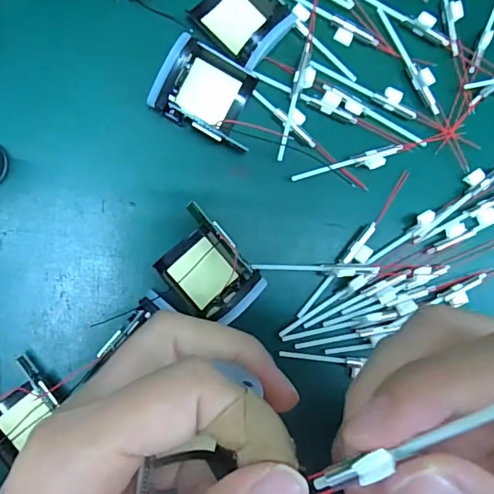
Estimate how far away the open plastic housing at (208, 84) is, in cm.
21.8
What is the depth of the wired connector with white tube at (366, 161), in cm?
23.1
